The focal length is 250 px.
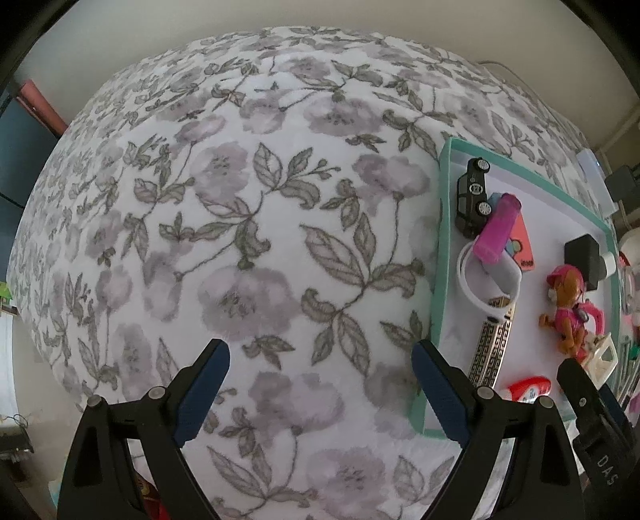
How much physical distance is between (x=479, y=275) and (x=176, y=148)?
0.327m

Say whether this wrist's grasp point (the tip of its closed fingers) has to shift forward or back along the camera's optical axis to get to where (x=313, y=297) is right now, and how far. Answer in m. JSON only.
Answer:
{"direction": "forward", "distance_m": 0.043}

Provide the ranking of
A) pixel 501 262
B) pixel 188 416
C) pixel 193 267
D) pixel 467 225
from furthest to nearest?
pixel 193 267
pixel 467 225
pixel 501 262
pixel 188 416

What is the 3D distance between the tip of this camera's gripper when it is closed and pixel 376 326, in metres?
0.054

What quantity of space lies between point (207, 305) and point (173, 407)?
0.123m

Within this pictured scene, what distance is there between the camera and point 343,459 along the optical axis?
0.473ft

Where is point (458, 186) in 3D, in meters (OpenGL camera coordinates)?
(0.111, 0.070, -0.164)

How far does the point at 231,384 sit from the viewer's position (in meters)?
0.162

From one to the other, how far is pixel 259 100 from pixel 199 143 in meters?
0.083

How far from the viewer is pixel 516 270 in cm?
12.6

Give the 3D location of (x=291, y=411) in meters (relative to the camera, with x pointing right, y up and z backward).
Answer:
(-0.020, -0.097, -0.156)

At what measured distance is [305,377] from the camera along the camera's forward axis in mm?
161

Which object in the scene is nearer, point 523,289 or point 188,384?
point 188,384

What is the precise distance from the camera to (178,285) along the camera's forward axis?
18.1 cm

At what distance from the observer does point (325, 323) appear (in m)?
0.169

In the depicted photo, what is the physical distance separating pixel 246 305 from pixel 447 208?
0.531ft

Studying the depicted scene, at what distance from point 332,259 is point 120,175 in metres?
0.287

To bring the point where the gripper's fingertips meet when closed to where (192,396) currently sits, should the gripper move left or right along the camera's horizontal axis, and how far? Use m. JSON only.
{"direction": "left", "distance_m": 0.044}

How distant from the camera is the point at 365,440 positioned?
0.147 m

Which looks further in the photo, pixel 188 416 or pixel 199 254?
pixel 199 254

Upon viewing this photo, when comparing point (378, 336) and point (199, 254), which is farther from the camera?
point (199, 254)

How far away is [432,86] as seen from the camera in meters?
0.219

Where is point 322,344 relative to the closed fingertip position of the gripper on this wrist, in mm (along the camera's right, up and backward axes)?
(2, -13, -36)

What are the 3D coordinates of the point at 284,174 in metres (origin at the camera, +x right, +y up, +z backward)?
(-0.030, 0.086, -0.198)

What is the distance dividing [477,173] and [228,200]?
209 millimetres

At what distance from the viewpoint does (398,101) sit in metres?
0.213

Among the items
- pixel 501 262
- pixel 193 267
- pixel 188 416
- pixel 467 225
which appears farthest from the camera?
pixel 193 267
